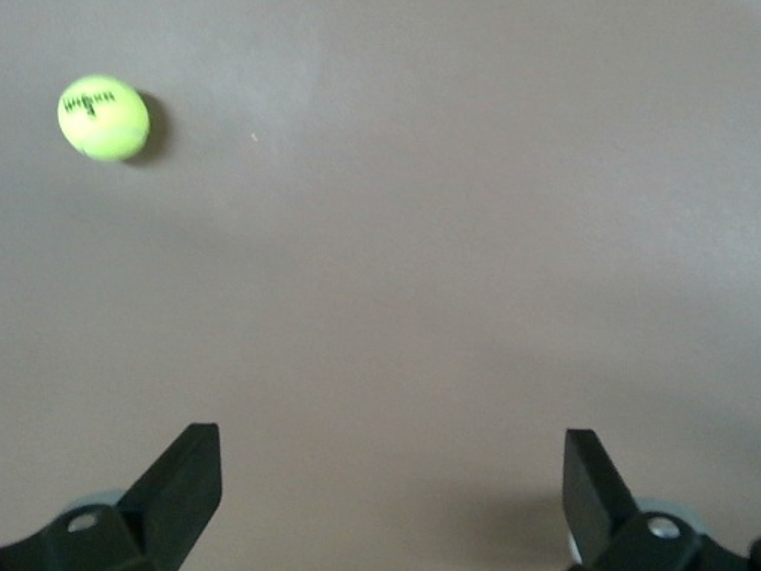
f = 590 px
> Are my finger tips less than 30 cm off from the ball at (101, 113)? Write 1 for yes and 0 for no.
0
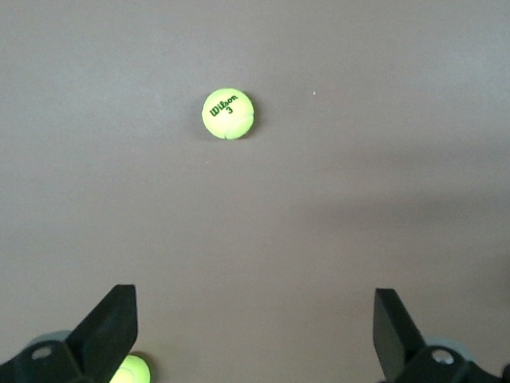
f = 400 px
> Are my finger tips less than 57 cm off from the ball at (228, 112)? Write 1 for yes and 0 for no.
1
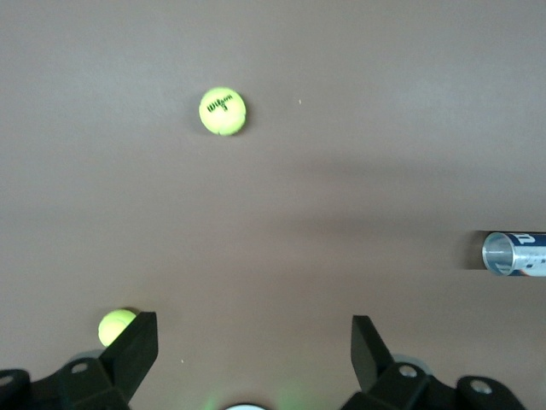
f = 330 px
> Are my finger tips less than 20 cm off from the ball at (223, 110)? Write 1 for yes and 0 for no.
0
